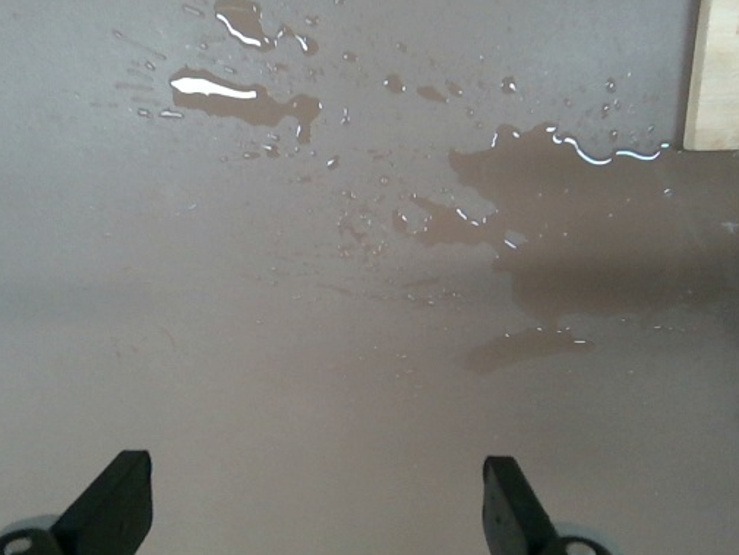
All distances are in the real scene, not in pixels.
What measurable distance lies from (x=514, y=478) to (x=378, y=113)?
14.15 inches

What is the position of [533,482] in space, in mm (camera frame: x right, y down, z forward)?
(157, 197, 548)

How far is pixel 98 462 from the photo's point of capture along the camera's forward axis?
0.53 m

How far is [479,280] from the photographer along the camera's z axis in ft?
1.60

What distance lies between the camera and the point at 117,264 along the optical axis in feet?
1.56

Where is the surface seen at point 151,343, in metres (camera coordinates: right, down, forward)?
(-0.193, 0.058, 0.496)

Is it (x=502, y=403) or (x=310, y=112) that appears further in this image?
(x=502, y=403)

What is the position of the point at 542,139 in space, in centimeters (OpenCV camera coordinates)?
(13.8, -11.0, 45.7)

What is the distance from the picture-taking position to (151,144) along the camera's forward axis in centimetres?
44.8

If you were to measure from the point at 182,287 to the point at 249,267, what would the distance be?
0.202 ft

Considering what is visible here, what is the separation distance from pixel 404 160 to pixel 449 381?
0.20 m

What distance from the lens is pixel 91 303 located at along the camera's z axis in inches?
19.06

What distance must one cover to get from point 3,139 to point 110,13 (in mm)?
134

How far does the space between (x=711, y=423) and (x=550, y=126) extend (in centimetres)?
32.2

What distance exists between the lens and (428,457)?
0.54 metres

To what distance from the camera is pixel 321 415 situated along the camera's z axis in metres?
0.52

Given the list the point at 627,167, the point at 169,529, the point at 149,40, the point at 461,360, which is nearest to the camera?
the point at 149,40

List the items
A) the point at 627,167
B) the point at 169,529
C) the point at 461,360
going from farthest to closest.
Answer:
the point at 169,529, the point at 461,360, the point at 627,167

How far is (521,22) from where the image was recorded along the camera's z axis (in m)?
0.43

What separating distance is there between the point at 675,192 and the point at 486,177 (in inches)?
6.23

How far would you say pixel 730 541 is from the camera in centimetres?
57.5

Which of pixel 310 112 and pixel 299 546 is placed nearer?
pixel 310 112

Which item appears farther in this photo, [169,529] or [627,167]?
[169,529]
